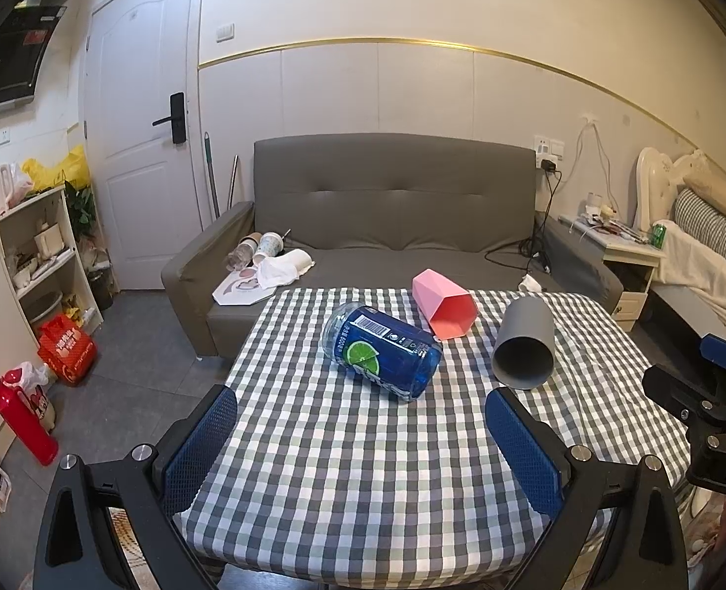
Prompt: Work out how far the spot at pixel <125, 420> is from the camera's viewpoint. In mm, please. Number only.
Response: 758

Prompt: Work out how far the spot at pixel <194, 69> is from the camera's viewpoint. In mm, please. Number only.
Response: 931

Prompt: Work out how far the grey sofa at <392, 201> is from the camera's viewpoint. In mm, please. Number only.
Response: 1117

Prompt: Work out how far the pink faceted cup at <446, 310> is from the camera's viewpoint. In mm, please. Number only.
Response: 368

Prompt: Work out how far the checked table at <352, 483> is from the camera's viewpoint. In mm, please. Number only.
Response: 210

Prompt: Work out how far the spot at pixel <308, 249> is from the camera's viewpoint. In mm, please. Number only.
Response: 1155

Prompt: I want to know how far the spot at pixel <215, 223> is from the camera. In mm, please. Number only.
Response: 1016

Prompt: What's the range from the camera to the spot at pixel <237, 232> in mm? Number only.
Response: 1068

